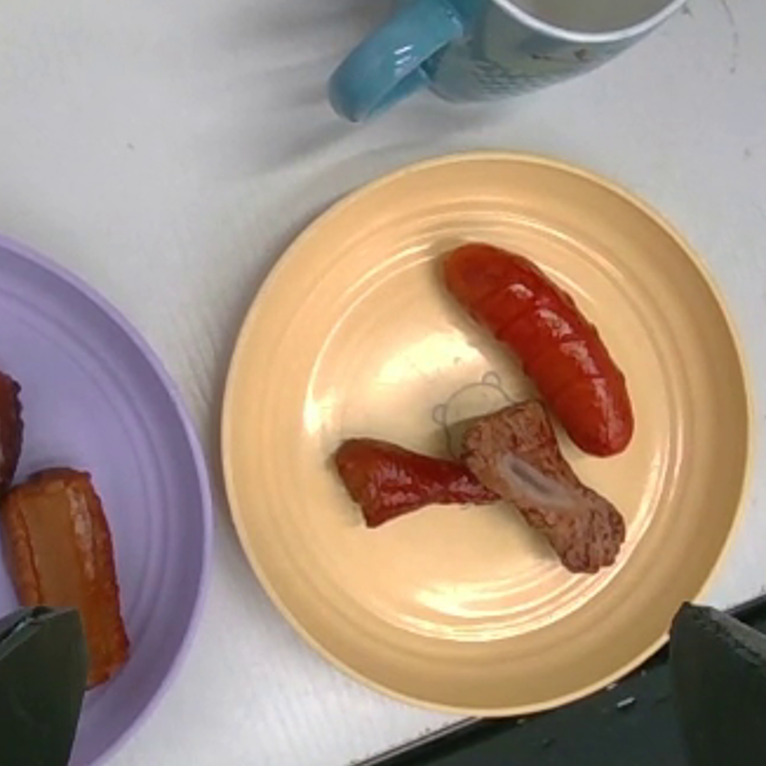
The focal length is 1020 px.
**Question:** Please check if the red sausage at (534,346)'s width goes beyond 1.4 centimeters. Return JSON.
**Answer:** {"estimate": true}

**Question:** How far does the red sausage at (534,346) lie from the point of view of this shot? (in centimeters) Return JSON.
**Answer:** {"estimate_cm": 36.2}

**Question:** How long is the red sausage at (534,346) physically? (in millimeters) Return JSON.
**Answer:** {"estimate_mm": 91}

